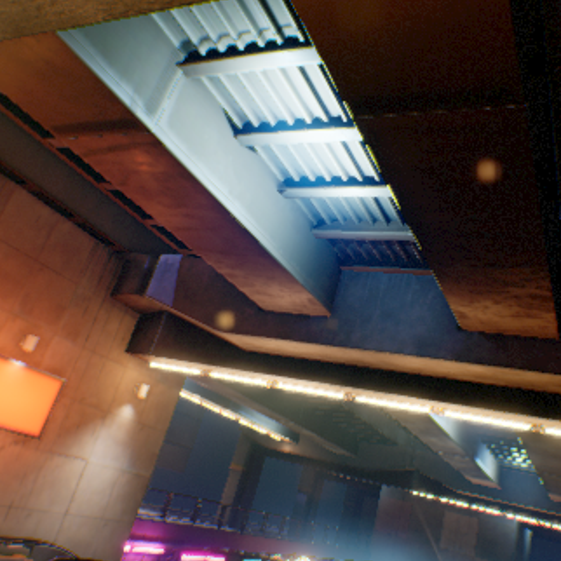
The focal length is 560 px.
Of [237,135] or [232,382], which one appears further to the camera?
[232,382]

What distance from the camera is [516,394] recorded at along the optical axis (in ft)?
41.4

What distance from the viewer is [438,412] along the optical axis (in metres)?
14.5

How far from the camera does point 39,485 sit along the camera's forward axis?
1660 centimetres

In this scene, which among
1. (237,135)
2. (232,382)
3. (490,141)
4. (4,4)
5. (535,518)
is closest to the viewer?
(4,4)

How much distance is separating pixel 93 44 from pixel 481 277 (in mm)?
7302

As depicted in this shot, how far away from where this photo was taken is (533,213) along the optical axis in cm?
759

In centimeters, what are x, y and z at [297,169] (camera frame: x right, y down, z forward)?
(39, -231, 1146)

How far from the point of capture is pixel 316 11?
218 inches

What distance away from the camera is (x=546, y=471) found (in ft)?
91.3

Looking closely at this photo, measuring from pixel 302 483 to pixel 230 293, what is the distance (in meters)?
50.3

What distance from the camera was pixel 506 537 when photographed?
46.4 meters

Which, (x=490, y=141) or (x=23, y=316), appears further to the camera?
(x=23, y=316)

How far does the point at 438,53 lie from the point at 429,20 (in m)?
0.42

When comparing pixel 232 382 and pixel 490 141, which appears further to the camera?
pixel 232 382

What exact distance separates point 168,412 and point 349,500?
57.5m

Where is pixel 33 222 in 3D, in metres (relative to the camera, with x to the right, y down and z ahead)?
(-6.55, -1.62, 15.79)

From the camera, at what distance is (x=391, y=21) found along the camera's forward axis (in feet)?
17.6

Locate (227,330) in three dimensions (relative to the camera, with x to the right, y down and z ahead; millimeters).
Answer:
(-1364, 1315, 15491)

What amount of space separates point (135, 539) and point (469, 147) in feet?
81.1

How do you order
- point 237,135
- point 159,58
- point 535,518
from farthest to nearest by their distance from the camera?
point 535,518, point 237,135, point 159,58

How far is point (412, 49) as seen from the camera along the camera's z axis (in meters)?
5.59

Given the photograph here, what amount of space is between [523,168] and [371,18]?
2.84 m
